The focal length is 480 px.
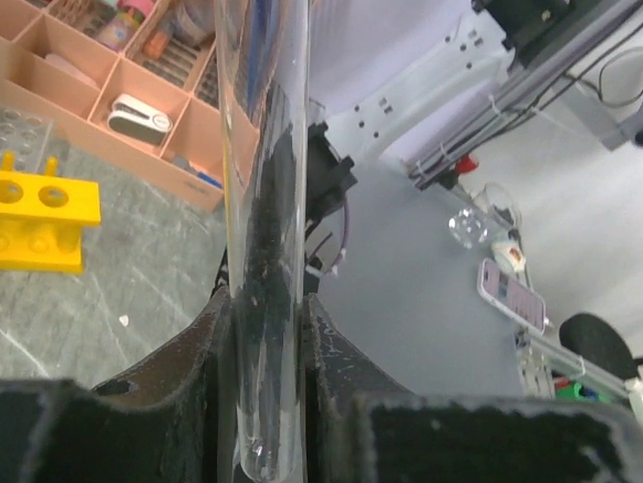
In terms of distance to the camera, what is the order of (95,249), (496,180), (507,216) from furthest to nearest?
1. (496,180)
2. (507,216)
3. (95,249)

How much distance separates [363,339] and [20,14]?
0.511 metres

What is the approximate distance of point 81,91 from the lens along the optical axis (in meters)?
0.476

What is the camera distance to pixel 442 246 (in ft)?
2.647

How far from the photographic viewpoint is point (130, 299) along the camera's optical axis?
0.449 m

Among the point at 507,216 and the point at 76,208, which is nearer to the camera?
the point at 76,208

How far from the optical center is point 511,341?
0.784 metres

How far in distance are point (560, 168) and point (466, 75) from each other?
71.5 cm

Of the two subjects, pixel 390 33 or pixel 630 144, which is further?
pixel 630 144

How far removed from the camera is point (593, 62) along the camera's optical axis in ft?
2.308

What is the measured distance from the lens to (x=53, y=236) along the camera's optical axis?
16.34 inches

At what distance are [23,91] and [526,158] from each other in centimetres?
95.5

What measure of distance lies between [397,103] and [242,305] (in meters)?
0.408

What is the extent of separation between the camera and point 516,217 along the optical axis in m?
0.961

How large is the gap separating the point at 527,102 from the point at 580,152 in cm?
39.0

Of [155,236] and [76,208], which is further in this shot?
[155,236]

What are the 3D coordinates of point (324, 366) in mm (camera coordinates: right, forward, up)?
(0, 87, -23)

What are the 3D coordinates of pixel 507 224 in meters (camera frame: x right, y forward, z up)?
(0.349, 0.923, 0.032)

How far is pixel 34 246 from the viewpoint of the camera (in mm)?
405

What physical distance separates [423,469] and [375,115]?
0.479m

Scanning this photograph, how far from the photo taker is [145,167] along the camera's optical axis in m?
0.515

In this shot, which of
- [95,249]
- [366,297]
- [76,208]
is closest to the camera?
[76,208]

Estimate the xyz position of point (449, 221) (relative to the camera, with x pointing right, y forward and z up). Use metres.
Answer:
(0.226, 0.865, 0.036)
